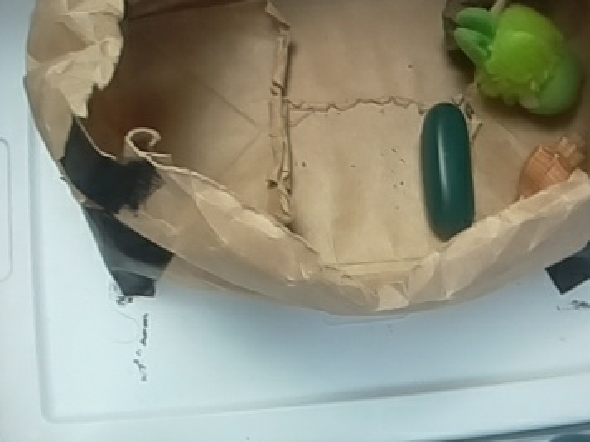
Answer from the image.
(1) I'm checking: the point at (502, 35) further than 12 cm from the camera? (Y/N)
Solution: Y
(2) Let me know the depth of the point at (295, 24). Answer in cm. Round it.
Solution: 34 cm
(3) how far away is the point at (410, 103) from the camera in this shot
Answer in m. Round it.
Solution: 0.32 m
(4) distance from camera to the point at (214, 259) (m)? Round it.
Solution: 0.19 m
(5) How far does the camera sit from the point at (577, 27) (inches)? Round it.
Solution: 12 in
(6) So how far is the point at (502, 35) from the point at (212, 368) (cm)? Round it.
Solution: 23 cm
